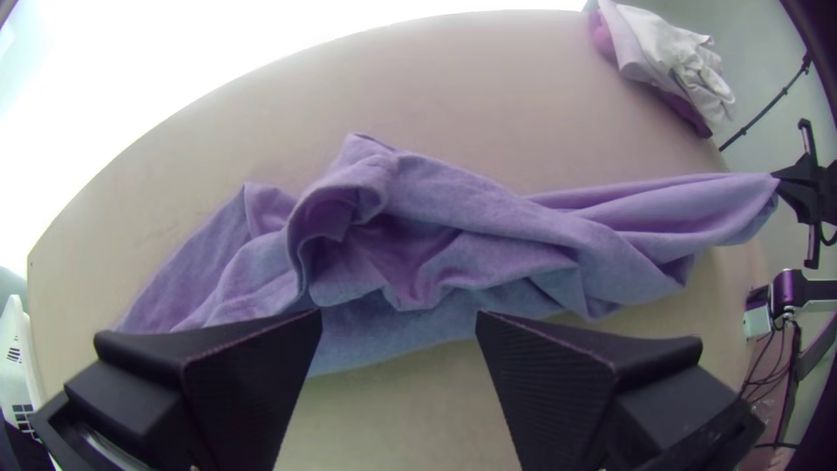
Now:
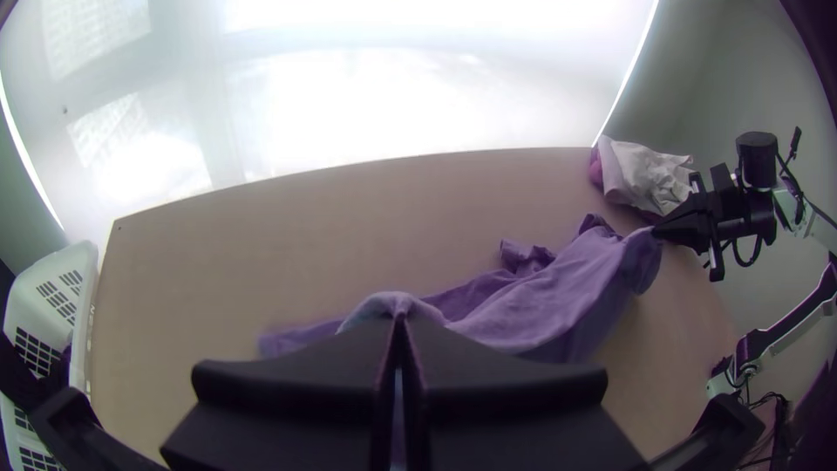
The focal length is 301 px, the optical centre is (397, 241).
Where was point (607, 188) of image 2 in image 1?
[623, 61]
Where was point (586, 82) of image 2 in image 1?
out of view
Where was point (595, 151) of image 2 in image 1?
[596, 15]
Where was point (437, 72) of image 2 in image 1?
out of view
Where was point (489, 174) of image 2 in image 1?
[461, 42]
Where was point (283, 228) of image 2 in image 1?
[164, 200]
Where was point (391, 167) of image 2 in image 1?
[308, 59]
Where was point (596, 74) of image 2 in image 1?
out of view
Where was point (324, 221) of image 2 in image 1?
[214, 170]
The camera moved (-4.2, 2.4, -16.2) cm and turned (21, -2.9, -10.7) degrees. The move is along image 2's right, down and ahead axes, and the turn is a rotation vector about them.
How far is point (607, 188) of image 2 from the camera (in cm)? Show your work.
In image 1: (623, 61)
Lens distortion: too large to triangulate
Depth by eye ≈ 51.2 cm
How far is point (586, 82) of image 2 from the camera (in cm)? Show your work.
In image 1: out of view, so can't triangulate
Depth by eye ≈ 75.7 cm
